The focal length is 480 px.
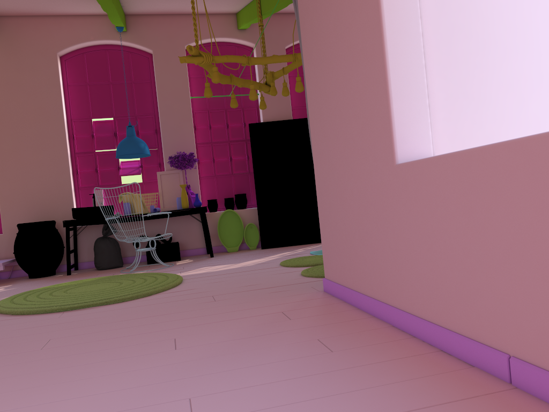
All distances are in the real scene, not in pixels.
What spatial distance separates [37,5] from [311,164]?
15.7ft

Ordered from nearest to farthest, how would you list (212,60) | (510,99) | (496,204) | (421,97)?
(496,204) → (421,97) → (510,99) → (212,60)

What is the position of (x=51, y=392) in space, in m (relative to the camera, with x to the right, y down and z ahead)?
(-1.05, 0.85, 2.25)

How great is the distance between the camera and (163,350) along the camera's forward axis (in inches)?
108

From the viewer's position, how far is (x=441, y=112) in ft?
8.92

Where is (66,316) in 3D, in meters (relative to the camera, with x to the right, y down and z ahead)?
(-1.76, 0.89, 4.01)

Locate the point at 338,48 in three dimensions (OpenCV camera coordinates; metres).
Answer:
(0.43, -1.09, 3.18)

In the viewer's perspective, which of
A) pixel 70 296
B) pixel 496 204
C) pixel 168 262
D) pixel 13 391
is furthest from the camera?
pixel 168 262

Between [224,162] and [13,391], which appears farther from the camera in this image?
[224,162]

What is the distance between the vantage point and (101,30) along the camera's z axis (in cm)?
783

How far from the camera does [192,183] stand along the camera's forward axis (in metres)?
8.16

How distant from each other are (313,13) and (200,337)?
2465mm

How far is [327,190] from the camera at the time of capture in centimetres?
367

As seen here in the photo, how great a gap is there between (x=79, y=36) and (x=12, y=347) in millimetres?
6127

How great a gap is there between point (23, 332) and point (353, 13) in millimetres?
3234

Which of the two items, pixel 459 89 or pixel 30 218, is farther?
pixel 30 218

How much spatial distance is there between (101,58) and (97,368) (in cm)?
678

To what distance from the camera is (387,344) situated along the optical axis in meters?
2.46

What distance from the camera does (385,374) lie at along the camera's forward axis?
205 centimetres

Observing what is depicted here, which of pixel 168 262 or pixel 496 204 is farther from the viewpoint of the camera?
pixel 168 262

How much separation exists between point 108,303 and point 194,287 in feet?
2.82

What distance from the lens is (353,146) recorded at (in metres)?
3.11

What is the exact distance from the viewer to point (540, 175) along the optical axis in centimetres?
159
